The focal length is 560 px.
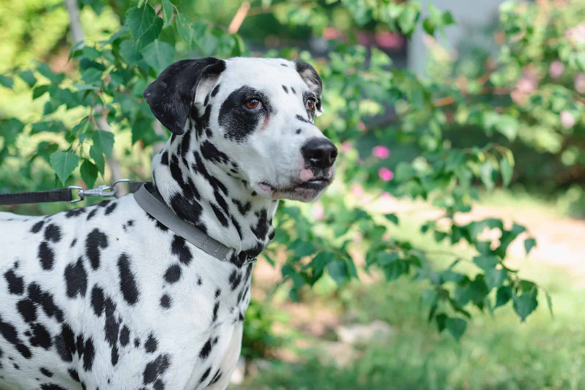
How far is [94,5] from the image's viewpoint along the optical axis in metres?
3.22

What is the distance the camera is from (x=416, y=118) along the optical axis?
4020 millimetres

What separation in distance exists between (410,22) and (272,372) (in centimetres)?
245

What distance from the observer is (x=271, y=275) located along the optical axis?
5.39m

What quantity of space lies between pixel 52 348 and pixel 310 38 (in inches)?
799

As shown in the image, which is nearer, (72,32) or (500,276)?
(500,276)

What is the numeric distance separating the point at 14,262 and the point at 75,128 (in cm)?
67

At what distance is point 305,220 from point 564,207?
6.49 m

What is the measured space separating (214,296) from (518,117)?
301 inches

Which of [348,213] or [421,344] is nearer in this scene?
[348,213]

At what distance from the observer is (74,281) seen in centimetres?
190

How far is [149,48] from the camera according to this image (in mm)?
2182

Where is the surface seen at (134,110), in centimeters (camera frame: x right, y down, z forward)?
(-71, -38, 249)

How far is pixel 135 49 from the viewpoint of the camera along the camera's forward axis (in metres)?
2.32

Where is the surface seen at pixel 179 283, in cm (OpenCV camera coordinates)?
(-38, 30, 187)

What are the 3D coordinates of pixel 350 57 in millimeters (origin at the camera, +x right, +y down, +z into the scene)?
(374, -894, 3613)

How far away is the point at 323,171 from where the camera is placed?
1821 millimetres

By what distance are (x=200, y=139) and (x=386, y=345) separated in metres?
2.92

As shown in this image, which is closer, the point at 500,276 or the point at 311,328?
the point at 500,276

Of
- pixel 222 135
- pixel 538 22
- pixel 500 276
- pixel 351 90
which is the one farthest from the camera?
pixel 538 22

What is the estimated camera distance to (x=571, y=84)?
823 centimetres

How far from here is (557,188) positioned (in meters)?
9.11

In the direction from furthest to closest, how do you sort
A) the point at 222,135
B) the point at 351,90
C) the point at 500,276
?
1. the point at 351,90
2. the point at 500,276
3. the point at 222,135
